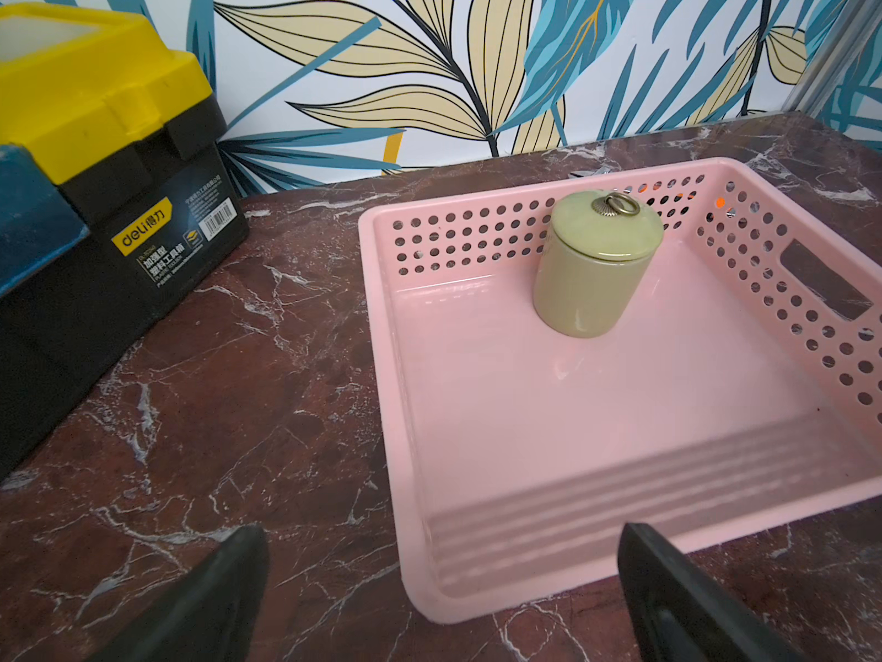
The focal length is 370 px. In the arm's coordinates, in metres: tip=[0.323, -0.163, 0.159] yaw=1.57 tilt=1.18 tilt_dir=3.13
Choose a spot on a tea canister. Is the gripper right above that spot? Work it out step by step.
Tea canister: pixel (606, 235)
Going straight down, the gripper lands at: (437, 584)
Gap right in the picture ≈ 0.116 m
Gap up in the picture ≈ 0.187 m
Picture right, in the arm's axes = (cos(yaw), sin(yaw)) = (cos(1.57), sin(1.57)) = (0.001, 1.000)
Picture up, in the arm's axes = (-sin(yaw), cos(yaw)) = (-1.000, 0.001)
Move = gap right · picture right + gap up · picture up = 0.116 · (0.001, 1.000) + 0.187 · (-1.000, 0.001) = (-0.187, 0.116) m
New position = tip + move = (0.323, -0.163) + (-0.187, 0.116) = (0.136, -0.047) m
Distance to move = √((-0.187)² + 0.116²) = 0.220 m
Lined up (within 0.02 m)? 0.220 ≥ 0.02, so no
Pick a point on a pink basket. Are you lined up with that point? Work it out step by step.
Pink basket: pixel (760, 403)
Going straight down, the gripper lands at: (437, 584)
Gap right in the picture ≈ 0.246 m
Gap up in the picture ≈ 0.118 m
Picture right, in the arm's axes = (cos(yaw), sin(yaw)) = (cos(1.57), sin(1.57)) = (0.001, 1.000)
Picture up, in the arm's axes = (-sin(yaw), cos(yaw)) = (-1.000, 0.001)
Move = gap right · picture right + gap up · picture up = 0.246 · (0.001, 1.000) + 0.118 · (-1.000, 0.001) = (-0.118, 0.246) m
New position = tip + move = (0.323, -0.163) + (-0.118, 0.246) = (0.205, 0.083) m
Distance to move = √((-0.118)² + 0.246²) = 0.273 m
Lined up (within 0.02 m)? 0.273 ≥ 0.02, so no
